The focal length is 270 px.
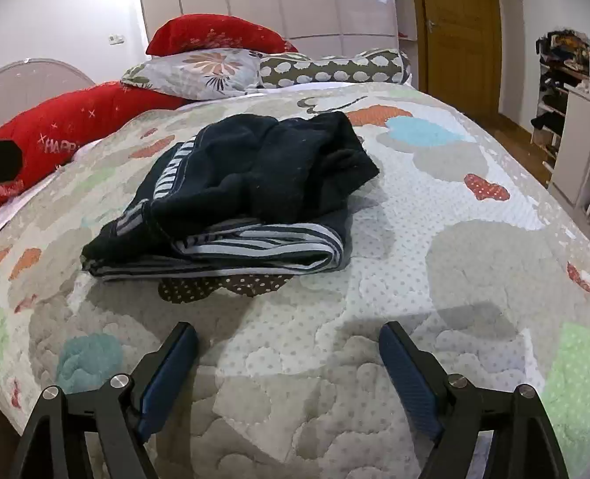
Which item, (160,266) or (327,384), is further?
(160,266)

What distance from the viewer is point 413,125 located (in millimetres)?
290

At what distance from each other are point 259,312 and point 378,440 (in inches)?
3.02

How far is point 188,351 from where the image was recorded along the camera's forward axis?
9.7 cm

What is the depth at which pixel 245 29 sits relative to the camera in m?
0.743

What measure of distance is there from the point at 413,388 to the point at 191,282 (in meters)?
0.119

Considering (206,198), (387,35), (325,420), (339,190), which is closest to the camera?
(325,420)

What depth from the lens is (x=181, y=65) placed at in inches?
24.77

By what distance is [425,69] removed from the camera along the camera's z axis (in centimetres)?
206.5

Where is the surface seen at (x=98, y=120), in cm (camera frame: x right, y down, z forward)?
(-58.0, -36.6, 59.1)

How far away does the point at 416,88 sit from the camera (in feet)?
7.270

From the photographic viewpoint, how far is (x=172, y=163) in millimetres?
167

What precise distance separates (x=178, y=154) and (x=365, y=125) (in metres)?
0.230

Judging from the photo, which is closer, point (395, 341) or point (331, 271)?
point (395, 341)

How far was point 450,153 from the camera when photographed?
0.234 m

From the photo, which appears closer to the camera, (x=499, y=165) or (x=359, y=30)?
(x=499, y=165)

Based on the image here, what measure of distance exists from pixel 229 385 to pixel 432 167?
22.8 centimetres

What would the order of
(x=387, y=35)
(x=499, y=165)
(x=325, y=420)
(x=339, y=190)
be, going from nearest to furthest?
(x=325, y=420) → (x=339, y=190) → (x=499, y=165) → (x=387, y=35)

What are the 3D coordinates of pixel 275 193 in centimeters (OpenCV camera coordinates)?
(-0.9, -2.2, 12.8)

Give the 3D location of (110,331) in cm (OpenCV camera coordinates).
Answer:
(-10.2, 5.0, 11.8)

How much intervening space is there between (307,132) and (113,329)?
162 millimetres

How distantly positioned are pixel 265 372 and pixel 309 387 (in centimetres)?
1.9

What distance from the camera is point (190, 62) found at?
643 millimetres
